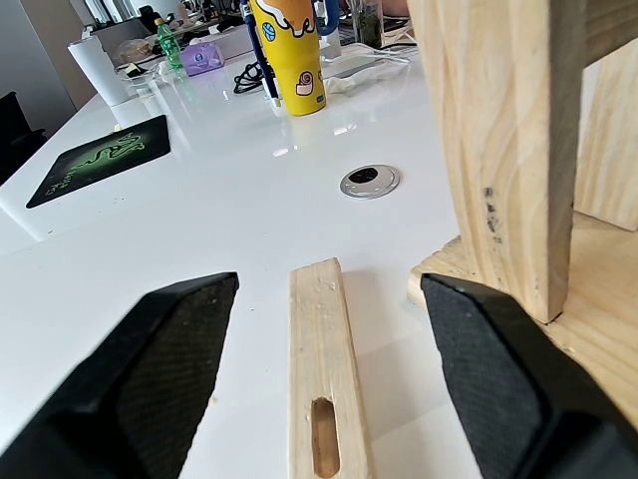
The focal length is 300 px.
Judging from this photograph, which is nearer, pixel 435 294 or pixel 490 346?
pixel 490 346

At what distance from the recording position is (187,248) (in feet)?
0.946

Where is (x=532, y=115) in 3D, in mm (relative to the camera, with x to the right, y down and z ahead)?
(53, -37, 77)

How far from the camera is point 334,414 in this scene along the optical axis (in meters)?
0.139

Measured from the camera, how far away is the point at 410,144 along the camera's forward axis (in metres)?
0.336

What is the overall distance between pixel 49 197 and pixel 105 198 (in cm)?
14.1

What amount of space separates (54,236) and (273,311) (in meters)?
0.351

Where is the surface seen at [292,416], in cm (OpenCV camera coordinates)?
(-1.5, 7.2, 14.0)

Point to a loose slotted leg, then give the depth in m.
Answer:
[321,379], 0.148 m

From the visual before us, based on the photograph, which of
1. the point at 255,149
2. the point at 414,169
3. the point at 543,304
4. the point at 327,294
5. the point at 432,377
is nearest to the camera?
the point at 543,304

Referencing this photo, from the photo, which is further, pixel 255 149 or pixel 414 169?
pixel 255 149

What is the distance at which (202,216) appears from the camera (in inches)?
12.91

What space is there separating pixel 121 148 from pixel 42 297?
40.1 cm

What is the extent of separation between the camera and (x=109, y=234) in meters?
0.346

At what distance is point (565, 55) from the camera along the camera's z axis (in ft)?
0.224

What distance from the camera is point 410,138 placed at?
1.133 feet

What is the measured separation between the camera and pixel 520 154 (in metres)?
0.086

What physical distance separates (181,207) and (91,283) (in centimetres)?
12.1
